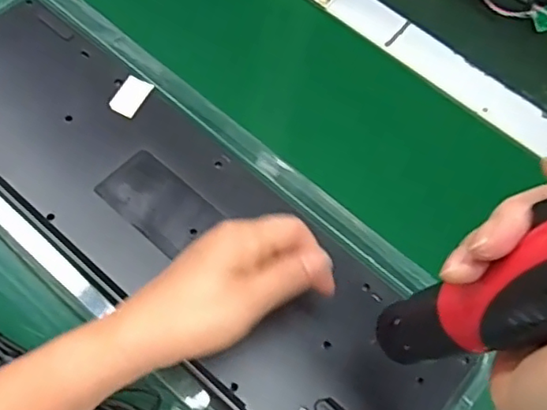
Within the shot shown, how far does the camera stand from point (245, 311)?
30.3 centimetres

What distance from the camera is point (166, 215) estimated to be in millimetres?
406

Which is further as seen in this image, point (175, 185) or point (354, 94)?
point (354, 94)

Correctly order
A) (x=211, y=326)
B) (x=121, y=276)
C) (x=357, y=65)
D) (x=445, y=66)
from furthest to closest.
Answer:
(x=357, y=65) > (x=445, y=66) > (x=121, y=276) > (x=211, y=326)

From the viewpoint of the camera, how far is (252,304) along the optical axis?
0.306 metres

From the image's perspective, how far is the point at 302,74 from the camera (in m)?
0.712

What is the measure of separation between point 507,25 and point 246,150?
27.8 centimetres

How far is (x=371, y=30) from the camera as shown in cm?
54.3

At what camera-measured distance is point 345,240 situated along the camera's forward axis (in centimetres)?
41.9

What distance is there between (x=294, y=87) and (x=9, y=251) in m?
0.412

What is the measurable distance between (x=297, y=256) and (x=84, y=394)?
13.7 centimetres

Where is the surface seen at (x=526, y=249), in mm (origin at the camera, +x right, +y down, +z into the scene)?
(86, 16, 207)

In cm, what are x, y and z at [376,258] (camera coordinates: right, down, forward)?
(7.2, 3.9, 41.9)

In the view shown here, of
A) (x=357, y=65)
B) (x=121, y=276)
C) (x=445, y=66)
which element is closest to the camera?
(x=121, y=276)

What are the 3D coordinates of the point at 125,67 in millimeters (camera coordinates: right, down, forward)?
(-116, -106, 457)

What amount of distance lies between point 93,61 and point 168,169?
0.371 ft

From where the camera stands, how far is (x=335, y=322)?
15.08 inches

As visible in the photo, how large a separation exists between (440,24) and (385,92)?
16.2cm

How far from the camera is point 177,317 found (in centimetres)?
28.6

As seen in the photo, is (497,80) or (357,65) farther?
(357,65)

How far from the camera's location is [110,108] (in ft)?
1.434

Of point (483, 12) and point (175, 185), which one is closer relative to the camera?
point (175, 185)

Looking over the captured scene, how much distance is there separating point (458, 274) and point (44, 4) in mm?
405
